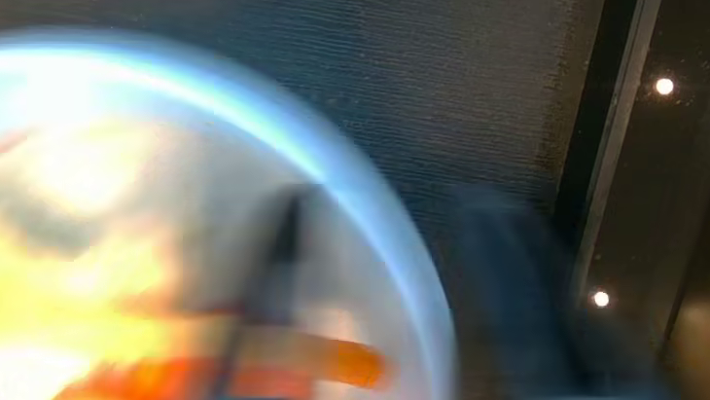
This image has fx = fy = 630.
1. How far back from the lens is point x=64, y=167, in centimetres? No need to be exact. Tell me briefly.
The camera is separated from point x=64, y=167 by 13 cm.
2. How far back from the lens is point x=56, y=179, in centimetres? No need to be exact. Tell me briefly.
The camera is separated from point x=56, y=179 by 13 cm.
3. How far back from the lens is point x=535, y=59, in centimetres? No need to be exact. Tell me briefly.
The camera is separated from point x=535, y=59 by 15 cm.
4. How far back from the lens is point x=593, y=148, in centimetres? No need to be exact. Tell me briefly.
The camera is separated from point x=593, y=148 by 15 cm.
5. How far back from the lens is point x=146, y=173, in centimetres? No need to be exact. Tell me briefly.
The camera is separated from point x=146, y=173 by 13 cm.
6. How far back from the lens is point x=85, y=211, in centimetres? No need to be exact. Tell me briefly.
The camera is separated from point x=85, y=211 by 13 cm.
